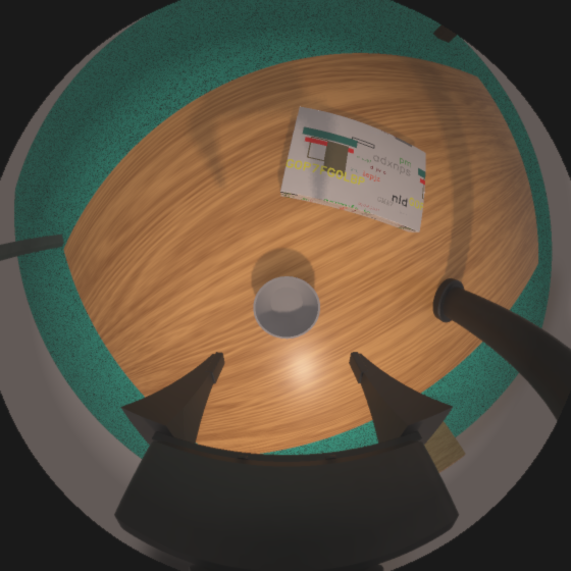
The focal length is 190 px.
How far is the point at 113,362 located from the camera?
108.4 centimetres

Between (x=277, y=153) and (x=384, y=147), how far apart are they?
0.525ft

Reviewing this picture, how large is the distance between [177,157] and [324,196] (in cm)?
24.7

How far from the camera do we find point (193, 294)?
283mm

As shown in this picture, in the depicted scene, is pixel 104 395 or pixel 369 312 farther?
pixel 104 395

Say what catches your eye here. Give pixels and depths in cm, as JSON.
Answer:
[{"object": "box", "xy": [355, 169], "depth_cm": 20.9}, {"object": "bowl", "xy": [287, 307], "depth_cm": 28.5}]

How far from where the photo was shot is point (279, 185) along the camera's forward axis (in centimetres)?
24.3

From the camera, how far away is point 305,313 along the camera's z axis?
281mm

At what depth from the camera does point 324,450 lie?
133.3 cm

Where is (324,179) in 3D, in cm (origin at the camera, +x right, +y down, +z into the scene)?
(5.1, -13.6, 21.4)

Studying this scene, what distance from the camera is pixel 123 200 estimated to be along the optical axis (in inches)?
9.36

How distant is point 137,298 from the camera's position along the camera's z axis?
28.6cm

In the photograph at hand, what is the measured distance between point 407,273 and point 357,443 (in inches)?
77.24

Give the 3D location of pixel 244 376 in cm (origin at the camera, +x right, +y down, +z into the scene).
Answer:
(-7.8, 17.3, 32.5)

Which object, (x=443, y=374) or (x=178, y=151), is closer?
(x=178, y=151)

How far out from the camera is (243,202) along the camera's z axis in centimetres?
24.9

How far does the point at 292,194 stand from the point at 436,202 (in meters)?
0.270

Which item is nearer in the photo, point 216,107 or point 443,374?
point 216,107
